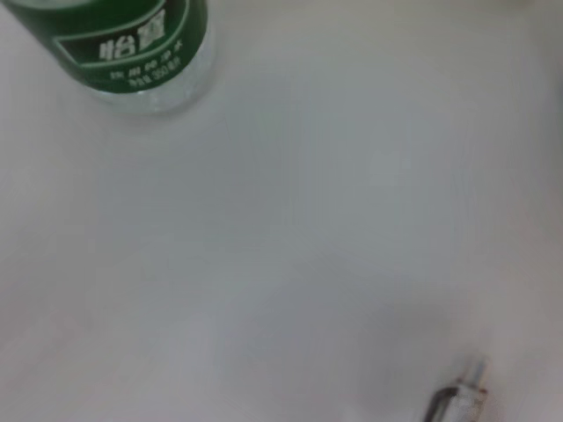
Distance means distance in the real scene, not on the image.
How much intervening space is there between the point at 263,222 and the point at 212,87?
0.060 m

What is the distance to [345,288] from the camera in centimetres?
19.9

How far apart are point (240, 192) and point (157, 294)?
0.162 feet

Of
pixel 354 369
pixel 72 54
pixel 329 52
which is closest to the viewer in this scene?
pixel 72 54

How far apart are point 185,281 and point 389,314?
3.04 inches

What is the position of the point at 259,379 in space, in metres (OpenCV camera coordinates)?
(-0.010, 0.061, 0.194)

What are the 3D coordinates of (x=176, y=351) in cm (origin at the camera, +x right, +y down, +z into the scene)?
(-4.1, 5.1, 19.7)

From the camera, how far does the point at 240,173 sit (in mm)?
209

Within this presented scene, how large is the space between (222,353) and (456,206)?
0.104 meters

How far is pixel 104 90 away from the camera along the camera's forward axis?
0.184 metres

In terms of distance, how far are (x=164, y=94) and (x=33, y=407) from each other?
124 millimetres

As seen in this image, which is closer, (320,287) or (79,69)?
(79,69)

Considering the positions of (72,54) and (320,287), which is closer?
(72,54)

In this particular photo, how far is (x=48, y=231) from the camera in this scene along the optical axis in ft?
0.680

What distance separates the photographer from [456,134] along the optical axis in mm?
209

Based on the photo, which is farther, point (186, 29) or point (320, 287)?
point (320, 287)

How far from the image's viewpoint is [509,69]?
8.43 inches

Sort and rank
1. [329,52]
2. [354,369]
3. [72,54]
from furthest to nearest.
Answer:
[329,52], [354,369], [72,54]

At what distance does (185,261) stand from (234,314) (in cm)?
2.8

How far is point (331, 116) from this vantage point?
212 mm

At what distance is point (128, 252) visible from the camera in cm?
20.5

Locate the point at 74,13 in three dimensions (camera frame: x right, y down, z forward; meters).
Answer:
(-0.056, -0.052, 0.141)

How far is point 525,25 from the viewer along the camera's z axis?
217mm
